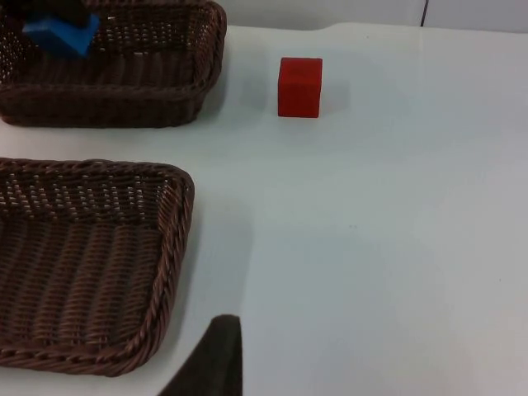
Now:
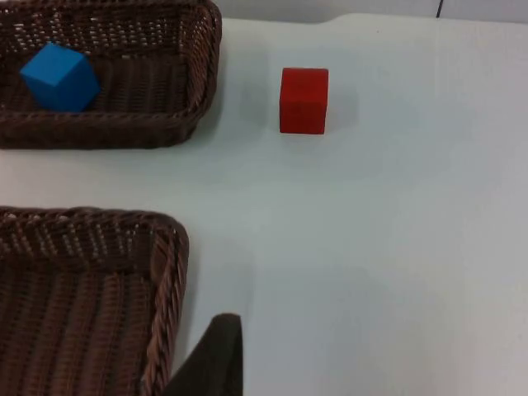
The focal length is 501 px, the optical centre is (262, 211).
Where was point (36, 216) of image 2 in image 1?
[53, 168]
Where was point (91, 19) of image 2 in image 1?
[109, 18]
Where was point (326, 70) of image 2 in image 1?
[320, 59]
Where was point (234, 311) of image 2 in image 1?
[234, 258]
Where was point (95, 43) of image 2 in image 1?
[110, 40]
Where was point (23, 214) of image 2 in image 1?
[41, 165]
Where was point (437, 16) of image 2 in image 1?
[421, 26]
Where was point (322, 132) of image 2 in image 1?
[316, 115]
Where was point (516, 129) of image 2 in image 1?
[493, 114]
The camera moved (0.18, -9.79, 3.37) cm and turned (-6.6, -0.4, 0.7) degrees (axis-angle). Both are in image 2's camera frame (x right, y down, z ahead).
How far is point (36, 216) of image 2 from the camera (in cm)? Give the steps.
Same point in image 1: (53, 168)
Lens distortion: small
With the camera's turn undone = (53, 168) rotated by (6.6, 0.4, -0.7) degrees = (53, 112)
Disparity in y = 112 - 216 = -104 px
Pixels from centre = 112 - 211 = -99 px
Depth = (focal length * move down - pixels from centre * move ahead) / disparity = (501 * (-9.79) - (-99) * 3.37) / (-104) = (-4904.79 - (-333.63)) / (-104) = -4571.16 / (-104) = 44.0 cm
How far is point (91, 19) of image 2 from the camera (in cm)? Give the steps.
Same point in image 1: (109, 18)
Lens distortion: small
With the camera's turn undone = (109, 18) rotated by (6.6, 0.4, -0.7) degrees = (102, -49)
Disparity in y = -49 - 19 = -68 px
Pixels from centre = -49 - 211 = -260 px
Depth = (focal length * move down - pixels from centre * move ahead) / disparity = (501 * (-9.79) - (-260) * 3.37) / (-68) = (-4904.79 - (-876.2)) / (-68) = -4028.59 / (-68) = 59.2 cm
